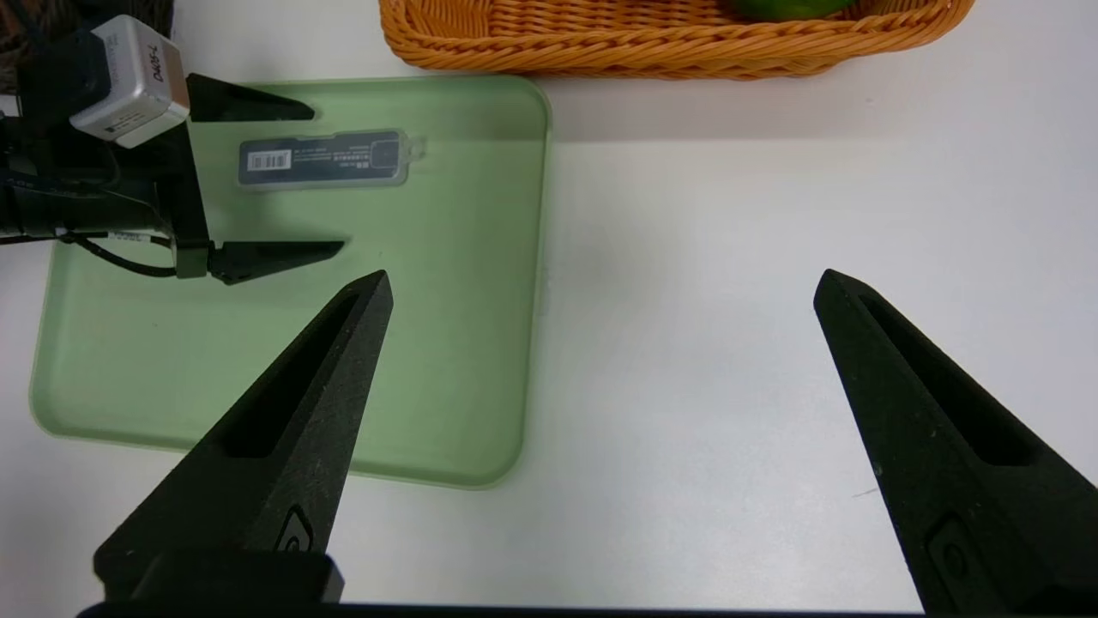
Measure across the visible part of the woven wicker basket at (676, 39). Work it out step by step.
True span ≈ 27.3 cm
Edge pixels: (387, 39), (934, 39)
Span in the image = 934 - 387 = 547 px
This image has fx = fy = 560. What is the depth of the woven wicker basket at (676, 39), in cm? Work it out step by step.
Depth = focal length × true span / span in the image = 560 × 27.3 / 547 = 27.9 cm
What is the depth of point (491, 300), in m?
0.36
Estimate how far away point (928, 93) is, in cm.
33.3
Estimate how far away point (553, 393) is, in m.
0.35
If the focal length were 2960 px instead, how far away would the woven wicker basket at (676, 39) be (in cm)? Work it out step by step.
Depth = focal length × true span / span in the image = 2960 × 27.3 / 547 = 147.7 cm
